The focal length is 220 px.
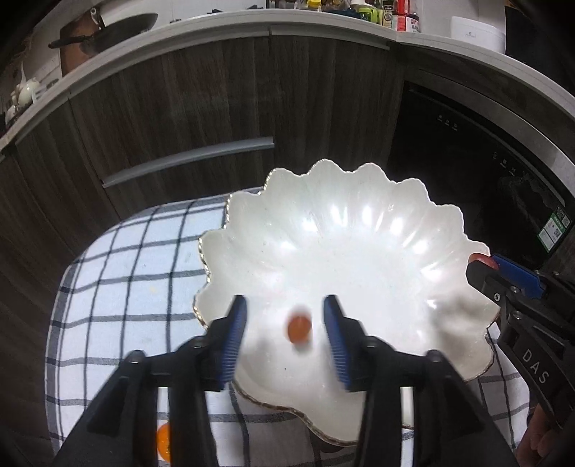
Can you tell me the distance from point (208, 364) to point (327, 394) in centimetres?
12.1

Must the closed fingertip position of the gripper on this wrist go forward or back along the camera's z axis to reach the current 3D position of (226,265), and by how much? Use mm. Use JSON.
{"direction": "forward", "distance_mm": 60}

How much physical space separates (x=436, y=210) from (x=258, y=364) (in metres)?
0.250

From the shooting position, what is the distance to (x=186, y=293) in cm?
22.0

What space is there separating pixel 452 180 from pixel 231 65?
24.97 inches

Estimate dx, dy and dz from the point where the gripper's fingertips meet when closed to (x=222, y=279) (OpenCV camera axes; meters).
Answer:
(-0.052, -0.006, 0.048)

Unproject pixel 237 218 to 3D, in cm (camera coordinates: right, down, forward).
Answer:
(-4.8, -2.6, 21.8)

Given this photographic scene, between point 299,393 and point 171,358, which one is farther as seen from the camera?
point 299,393

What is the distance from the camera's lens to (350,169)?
0.744 meters

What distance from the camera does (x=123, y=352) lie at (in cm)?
16.6

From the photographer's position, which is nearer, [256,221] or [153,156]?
[256,221]

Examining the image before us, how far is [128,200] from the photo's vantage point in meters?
0.605

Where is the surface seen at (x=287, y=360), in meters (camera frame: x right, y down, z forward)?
(0.002, 0.095, 0.164)

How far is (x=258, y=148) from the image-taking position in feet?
1.997

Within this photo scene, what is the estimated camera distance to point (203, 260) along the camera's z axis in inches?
6.69

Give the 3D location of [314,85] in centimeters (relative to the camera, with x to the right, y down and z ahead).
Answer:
(8.3, -44.2, 49.3)

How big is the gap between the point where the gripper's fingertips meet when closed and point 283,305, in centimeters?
7.8

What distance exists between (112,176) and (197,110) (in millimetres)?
353

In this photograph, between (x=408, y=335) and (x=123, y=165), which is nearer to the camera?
(x=408, y=335)

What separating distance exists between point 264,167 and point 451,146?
0.554m

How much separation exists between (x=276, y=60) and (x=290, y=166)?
349mm

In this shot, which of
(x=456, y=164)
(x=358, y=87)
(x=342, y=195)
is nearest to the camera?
(x=342, y=195)

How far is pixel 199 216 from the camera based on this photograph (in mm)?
296

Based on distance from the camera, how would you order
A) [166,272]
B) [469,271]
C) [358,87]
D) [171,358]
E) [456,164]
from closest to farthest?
[171,358]
[469,271]
[166,272]
[456,164]
[358,87]

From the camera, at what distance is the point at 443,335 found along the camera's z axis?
0.519ft

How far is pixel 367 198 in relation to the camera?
26.2 cm

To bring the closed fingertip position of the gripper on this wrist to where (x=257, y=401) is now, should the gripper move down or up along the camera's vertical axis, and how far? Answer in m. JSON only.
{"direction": "down", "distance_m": 0.051}
